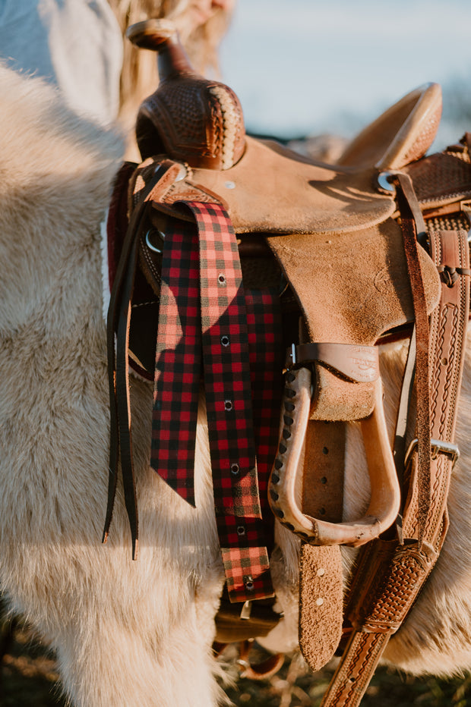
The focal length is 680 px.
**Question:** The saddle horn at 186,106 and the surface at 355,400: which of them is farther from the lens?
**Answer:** the saddle horn at 186,106

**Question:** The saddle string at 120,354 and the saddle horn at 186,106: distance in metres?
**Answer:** 0.280m

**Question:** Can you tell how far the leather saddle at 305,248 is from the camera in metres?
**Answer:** 0.650m

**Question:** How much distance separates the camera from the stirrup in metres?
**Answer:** 0.618m

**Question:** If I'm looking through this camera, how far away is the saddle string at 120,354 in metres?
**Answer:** 0.607m

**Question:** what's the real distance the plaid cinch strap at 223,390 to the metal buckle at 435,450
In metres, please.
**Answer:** 0.209m

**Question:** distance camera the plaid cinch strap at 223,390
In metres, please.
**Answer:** 0.618m

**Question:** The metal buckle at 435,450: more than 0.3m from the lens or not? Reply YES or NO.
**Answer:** YES

